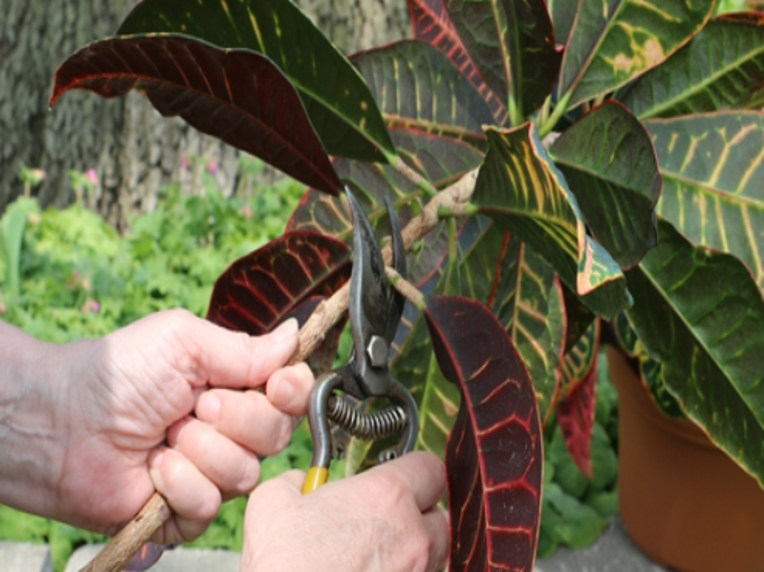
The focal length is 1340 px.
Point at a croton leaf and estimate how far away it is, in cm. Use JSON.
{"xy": [209, 95], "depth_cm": 58.6}
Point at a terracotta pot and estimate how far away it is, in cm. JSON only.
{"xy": [707, 481], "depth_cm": 97.7}
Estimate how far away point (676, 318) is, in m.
0.628
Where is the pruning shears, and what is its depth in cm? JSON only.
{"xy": [366, 355], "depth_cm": 58.3}
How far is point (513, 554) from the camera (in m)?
0.543
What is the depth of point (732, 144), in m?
0.642
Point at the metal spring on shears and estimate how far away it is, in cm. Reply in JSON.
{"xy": [366, 419], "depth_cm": 59.0}
